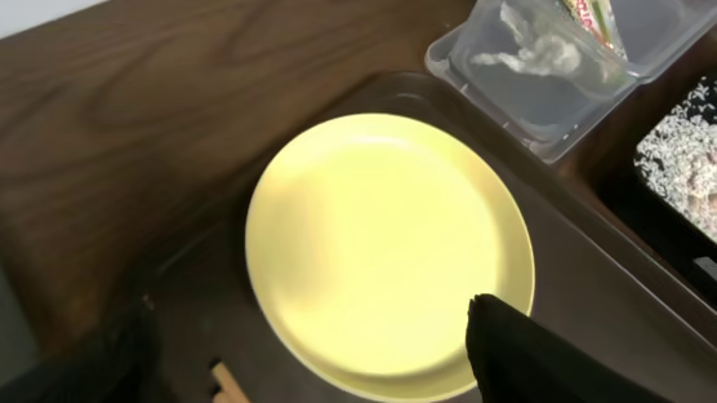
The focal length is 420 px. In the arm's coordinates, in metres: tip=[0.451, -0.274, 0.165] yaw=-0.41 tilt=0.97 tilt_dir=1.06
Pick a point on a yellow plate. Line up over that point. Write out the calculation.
Yellow plate: at (388, 255)
Where the gripper would land: (262, 369)
Offset right in the image ~ 0.080 m
Offset up in the image ~ 0.070 m
Image right, in the arm's axes = (cos(yaw), sin(yaw)) = (cos(-0.41), sin(-0.41)) = (0.917, -0.399)
Image up, in the arm's axes = (-sin(yaw), cos(yaw)) = (0.399, 0.917)
Move = offset right * image right + offset up * image up = 0.080 * (0.917, -0.399) + 0.070 * (0.399, 0.917) = (0.101, 0.032) m
Goal = tip + move = (0.451, -0.274) + (0.101, 0.032) = (0.552, -0.242) m
Distance to move = sqrt(0.101**2 + 0.032**2) = 0.106 m
Lined up already (within 0.02 m)? 0.106 >= 0.02, so no
